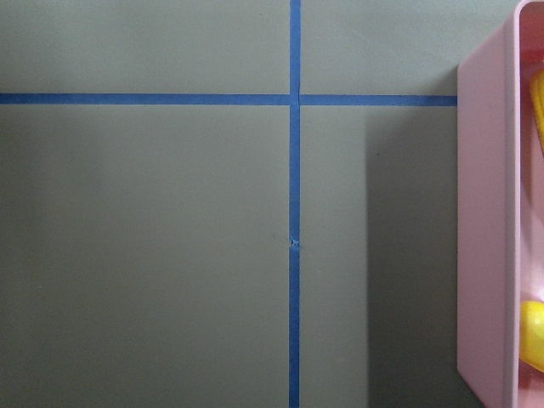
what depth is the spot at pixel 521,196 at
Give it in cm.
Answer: around 37.1 cm
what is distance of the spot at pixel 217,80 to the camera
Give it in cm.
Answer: around 36.7 cm
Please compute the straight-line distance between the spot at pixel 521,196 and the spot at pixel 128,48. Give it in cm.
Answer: around 39.2 cm
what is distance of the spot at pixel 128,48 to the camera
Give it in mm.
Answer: around 365 mm
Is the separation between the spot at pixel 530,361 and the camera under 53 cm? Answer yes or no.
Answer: yes
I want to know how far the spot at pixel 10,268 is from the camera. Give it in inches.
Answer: around 14.5 in
